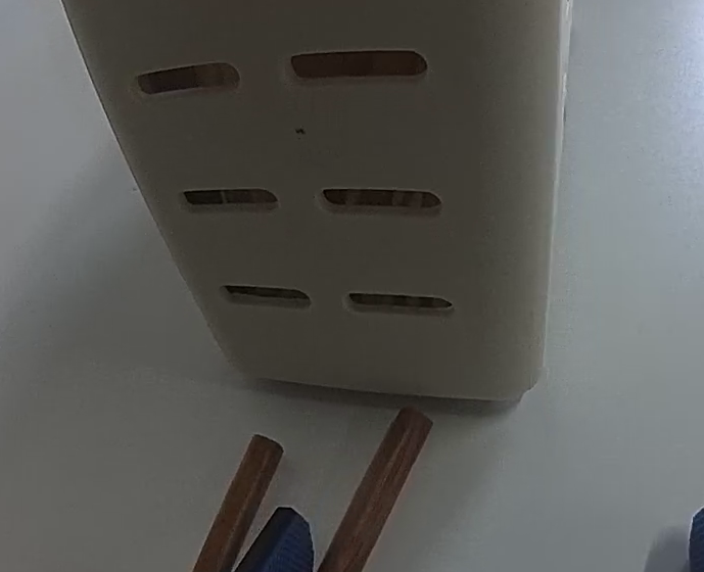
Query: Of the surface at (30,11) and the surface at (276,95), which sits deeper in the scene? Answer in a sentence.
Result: The surface at (30,11), it's more distant.
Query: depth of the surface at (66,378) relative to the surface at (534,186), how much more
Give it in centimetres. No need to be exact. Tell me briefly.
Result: Just about 6 cm.
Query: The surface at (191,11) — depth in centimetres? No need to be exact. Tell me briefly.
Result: 8 cm from the camera.
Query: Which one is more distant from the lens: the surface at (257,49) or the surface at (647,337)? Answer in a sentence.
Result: The surface at (647,337) is further.
